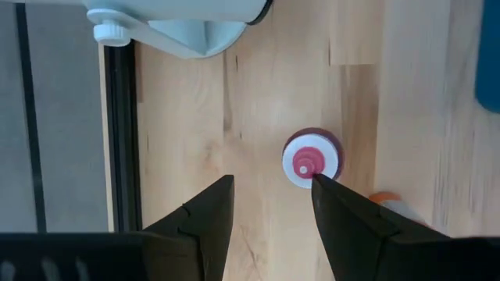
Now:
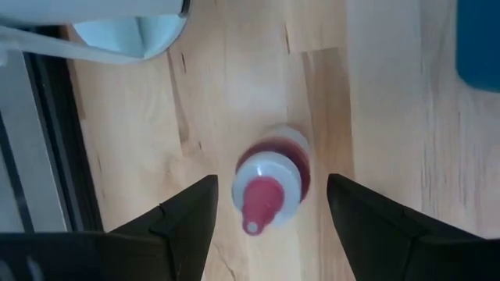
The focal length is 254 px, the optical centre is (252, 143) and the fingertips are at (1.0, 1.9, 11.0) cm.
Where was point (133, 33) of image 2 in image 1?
[200, 33]
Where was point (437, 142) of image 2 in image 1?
[451, 154]
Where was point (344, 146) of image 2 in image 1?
[368, 151]
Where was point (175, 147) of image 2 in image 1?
[218, 135]
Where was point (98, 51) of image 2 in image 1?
[178, 43]
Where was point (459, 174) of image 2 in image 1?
[470, 184]
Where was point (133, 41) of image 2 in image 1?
[199, 40]
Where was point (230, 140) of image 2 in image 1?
[267, 134]
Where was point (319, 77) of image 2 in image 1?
[353, 89]
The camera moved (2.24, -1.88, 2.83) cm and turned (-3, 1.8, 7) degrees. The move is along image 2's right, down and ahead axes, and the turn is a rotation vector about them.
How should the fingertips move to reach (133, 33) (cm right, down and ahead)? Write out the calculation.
In image 1: (200, 33)
Lens distortion: small
Without the rotation = (200, 33) rotated by (3, -1.8, -7) degrees = (176, 24)
Disparity in x = 176 - 133 = 43 px
Pixels from centre = 176 - 252 = -76 px
Depth = (focal length * move right - pixels from centre * move ahead) / disparity = (254 * 2.24 - (-76) * 2.83) / 43 = (568.96 - (-215.08)) / 43 = 784.04 / 43 = 18.2 cm
Right of the camera = (x - centre x) * depth / focal length = (133 - 252) * 18.2 / 254 = -8.5 cm
Down from the camera = (y - centre y) * depth / focal length = (33 - 143) * 18.2 / 254 = -7.9 cm
From the fingertips = (right, down, depth) - fingertips = (-8.5, -7.9, 18.2) - (1.0, 1.9, 11.0) = (-9.5, -9.8, 7.2) cm
Would the fingertips close on that exact spot? no
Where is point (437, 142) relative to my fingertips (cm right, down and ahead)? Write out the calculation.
In image 1: (451, 154)
Lens distortion: small
Without the rotation = (451, 154) rotated by (3, -1.8, -7) degrees = (438, 117)
Disparity in y = 117 - 142 = -25 px
Pixels from centre = 117 - 143 = -26 px
Depth = (focal length * move down - pixels from centre * move ahead) / disparity = (254 * (-1.88) - (-26) * 2.83) / (-25) = (-477.52 - (-73.58)) / (-25) = -403.94 / (-25) = 16.2 cm
Right of the camera: about 12.0 cm
Down from the camera: about 0.0 cm
From the fingertips = (right, down, depth) - fingertips = (12.0, 0.0, 16.2) - (1.0, 1.9, 11.0) = (11.0, -1.9, 5.2) cm
Would the fingertips close on that exact spot? no
